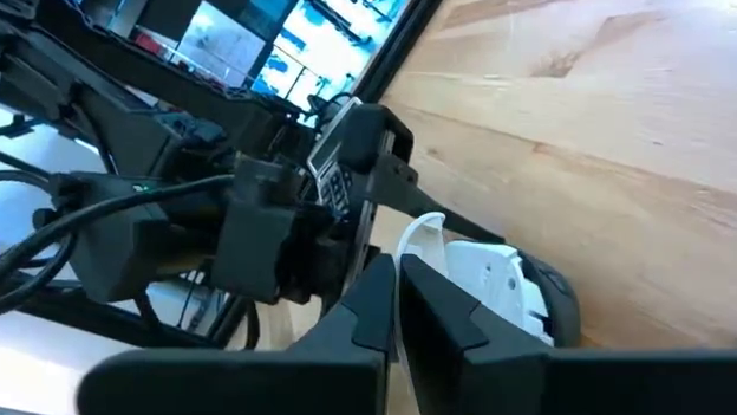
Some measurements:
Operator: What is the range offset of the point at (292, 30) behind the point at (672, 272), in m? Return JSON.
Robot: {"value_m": 3.478}
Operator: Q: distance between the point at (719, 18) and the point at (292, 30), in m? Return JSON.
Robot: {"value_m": 3.897}
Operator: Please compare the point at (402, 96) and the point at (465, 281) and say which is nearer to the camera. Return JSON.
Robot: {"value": "point at (465, 281)"}
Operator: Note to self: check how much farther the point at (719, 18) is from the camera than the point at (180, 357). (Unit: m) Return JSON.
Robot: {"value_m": 0.155}
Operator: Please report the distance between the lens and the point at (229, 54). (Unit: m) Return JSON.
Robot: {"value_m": 3.698}
